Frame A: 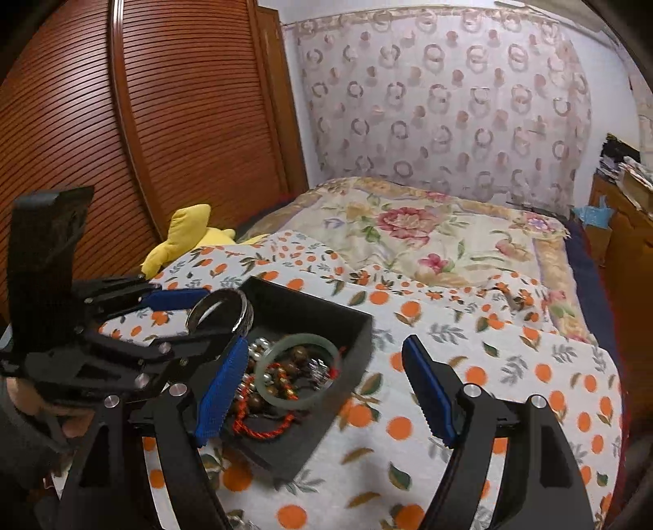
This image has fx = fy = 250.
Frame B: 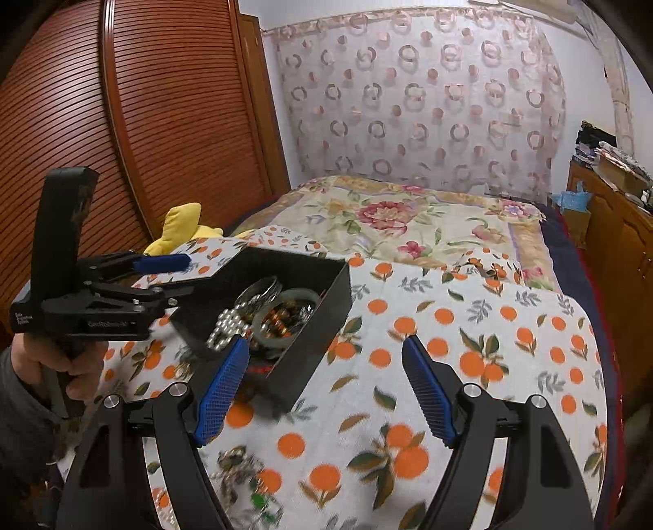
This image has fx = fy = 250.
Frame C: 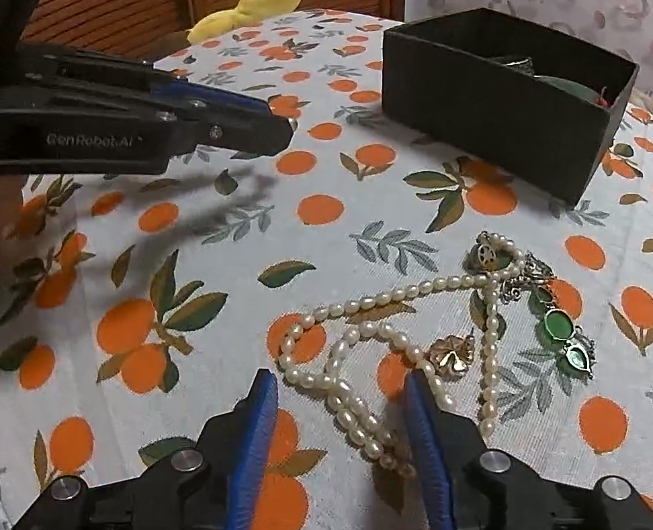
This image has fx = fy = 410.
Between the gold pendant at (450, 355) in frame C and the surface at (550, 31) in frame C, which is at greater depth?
The surface at (550, 31) in frame C
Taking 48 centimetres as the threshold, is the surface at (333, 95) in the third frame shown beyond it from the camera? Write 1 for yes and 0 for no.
0
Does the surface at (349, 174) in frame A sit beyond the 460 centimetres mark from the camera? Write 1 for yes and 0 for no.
0
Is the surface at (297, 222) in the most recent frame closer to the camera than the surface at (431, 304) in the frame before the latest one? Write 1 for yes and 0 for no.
1
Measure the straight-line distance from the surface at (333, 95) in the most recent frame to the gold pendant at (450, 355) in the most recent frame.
20.5 centimetres
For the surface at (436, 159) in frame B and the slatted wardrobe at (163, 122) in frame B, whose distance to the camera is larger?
The surface at (436, 159) in frame B
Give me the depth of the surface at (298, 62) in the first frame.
156.4 centimetres
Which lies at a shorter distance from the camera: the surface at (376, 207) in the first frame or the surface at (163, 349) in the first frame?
The surface at (163, 349) in the first frame
